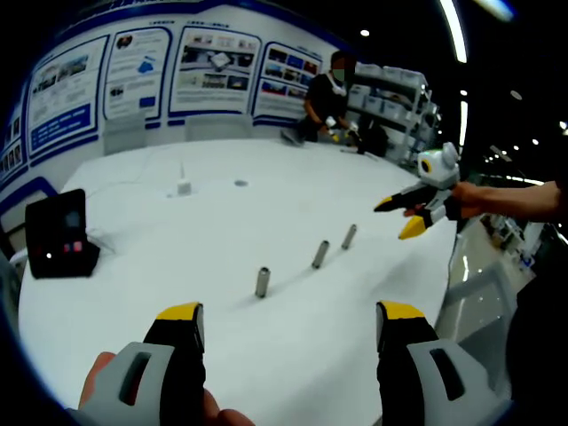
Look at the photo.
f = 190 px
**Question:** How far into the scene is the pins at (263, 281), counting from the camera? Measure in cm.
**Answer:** 23.0 cm.

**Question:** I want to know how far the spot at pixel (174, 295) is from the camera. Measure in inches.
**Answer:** 8.5 in.

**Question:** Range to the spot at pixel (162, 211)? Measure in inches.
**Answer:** 14.1 in.

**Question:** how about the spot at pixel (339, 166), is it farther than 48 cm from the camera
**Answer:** Yes.

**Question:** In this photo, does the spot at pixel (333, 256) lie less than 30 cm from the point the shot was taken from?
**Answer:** No.

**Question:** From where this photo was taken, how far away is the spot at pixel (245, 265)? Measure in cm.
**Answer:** 29.7 cm.

